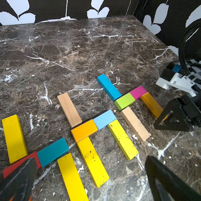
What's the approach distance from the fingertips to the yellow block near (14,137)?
~11.1cm.
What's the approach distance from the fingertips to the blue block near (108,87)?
~26.2cm.
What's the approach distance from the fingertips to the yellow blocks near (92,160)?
~9.6cm.
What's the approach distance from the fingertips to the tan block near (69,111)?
~17.8cm.
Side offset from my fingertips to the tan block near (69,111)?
Left: 5.1cm.
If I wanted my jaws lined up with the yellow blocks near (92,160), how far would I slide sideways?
Right: 0.7cm.
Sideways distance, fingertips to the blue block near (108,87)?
Right: 5.9cm.
